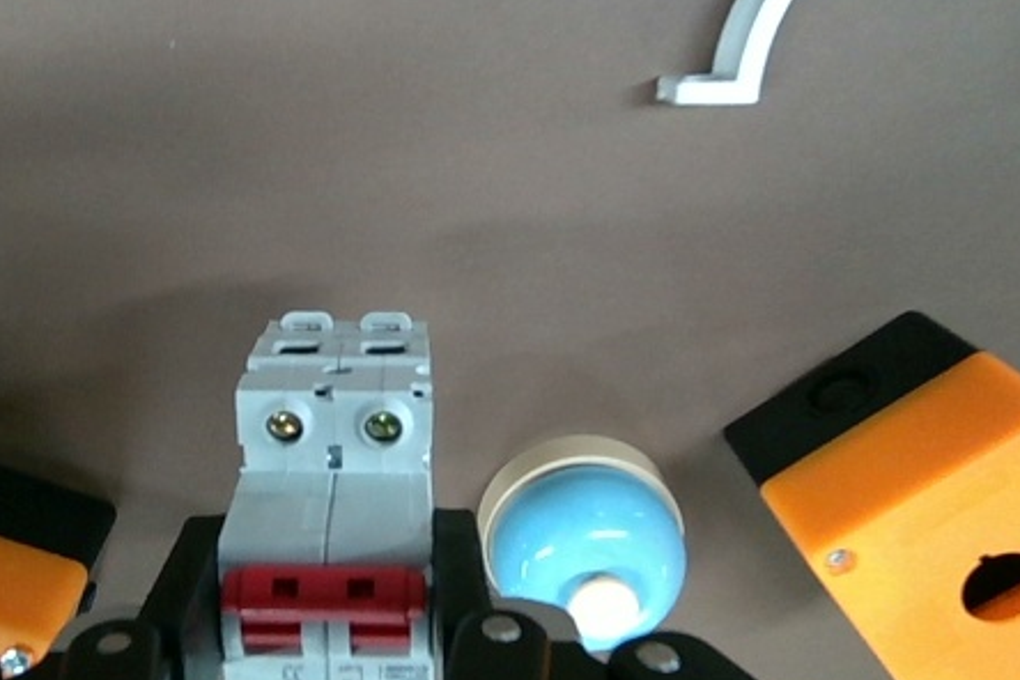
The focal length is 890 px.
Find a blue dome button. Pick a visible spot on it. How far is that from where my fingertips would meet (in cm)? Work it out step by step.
Where the fingertips would meet: at (328, 559), depth ≈ 16.4 cm
Blue dome button: at (584, 534), depth ≈ 25.5 cm
Ahead = object depth - fingertip depth = 25.5 - 16.4 = 9.1 cm
Right of the fingertips ≈ 6.8 cm
Down from the fingertips ≈ 2.6 cm
Total distance = sqrt(ahead^2 + right^2 + down^2) = sqrt(9.1^2 + 6.8^2 + 2.6^2) = 11.7 cm
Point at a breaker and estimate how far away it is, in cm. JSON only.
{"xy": [327, 465], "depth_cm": 15.8}
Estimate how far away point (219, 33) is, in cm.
24.7
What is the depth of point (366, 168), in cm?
25.8
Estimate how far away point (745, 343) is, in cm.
27.2
